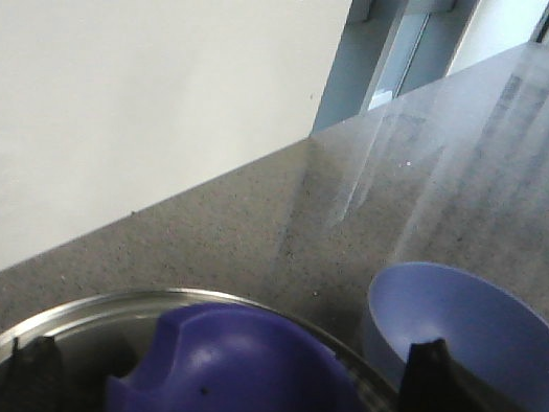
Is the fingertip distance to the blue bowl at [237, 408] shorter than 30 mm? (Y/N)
Y
